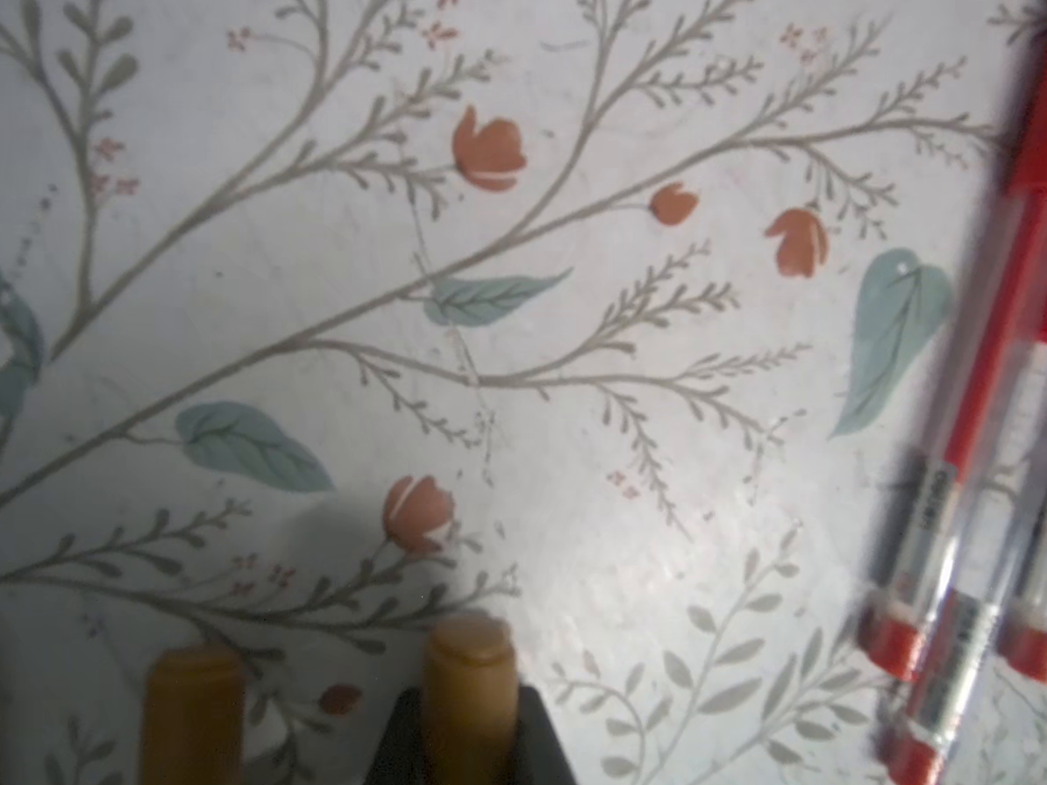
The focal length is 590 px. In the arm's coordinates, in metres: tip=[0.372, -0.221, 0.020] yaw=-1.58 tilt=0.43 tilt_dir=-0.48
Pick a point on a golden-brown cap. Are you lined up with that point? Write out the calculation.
Golden-brown cap: at (469, 667)
Going straight down, the gripper lands at: (463, 718)
Offset right in the picture ~ -0.003 m
Offset up in the picture ~ 0.019 m
Picture right, in the arm's axes = (cos(yaw), sin(yaw)) = (cos(-1.58), sin(-1.58)) = (-0.009, -1.000)
Picture up, in the arm's axes = (-sin(yaw), cos(yaw)) = (1.000, -0.009)
Move = offset right * picture right + offset up * picture up = -0.003 * (-0.009, -1.000) + 0.019 * (1.000, -0.009) = (0.019, 0.003) m
Target = tip + move = (0.372, -0.221) + (0.019, 0.003) = (0.391, -0.218) m
Distance to move = sqrt(0.019**2 + 0.003**2) = 0.019 m
Lined up (within 0.02 m)? 0.019 < 0.02, so yes
